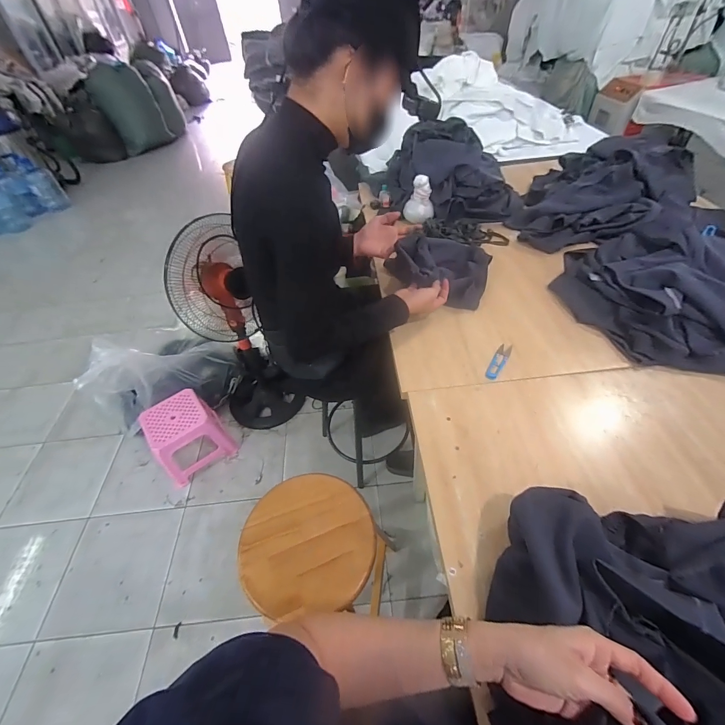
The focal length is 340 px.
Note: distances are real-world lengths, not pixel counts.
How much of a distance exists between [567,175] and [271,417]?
157.4 cm

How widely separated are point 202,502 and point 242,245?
1.091 m

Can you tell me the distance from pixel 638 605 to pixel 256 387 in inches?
60.92

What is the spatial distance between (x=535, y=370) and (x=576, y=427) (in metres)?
0.147

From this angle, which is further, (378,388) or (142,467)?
(142,467)

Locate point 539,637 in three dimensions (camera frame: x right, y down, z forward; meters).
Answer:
(0.148, 0.230, 0.288)

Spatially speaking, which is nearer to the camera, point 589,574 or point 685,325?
point 589,574

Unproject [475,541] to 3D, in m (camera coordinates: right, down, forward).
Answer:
(0.178, 0.283, 0.544)

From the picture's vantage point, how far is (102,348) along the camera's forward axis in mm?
1380

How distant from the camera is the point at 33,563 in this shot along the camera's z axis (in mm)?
1245

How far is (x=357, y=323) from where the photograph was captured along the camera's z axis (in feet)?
2.699

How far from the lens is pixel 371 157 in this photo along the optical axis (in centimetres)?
160.4

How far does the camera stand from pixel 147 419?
4.550 feet

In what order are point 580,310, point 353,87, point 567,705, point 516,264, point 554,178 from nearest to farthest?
point 567,705 → point 353,87 → point 580,310 → point 516,264 → point 554,178

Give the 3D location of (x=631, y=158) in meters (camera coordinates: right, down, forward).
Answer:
(0.875, -0.664, 1.119)

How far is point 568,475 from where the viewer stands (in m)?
0.613

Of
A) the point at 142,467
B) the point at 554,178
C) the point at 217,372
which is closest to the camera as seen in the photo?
the point at 554,178

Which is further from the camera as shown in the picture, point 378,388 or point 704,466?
point 378,388

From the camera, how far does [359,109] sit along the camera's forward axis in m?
0.604

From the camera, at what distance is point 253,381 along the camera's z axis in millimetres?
1728

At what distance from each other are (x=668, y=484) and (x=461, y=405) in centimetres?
36.1

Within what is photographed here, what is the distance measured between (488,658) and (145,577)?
134.4 centimetres

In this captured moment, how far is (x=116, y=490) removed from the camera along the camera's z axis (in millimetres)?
1420
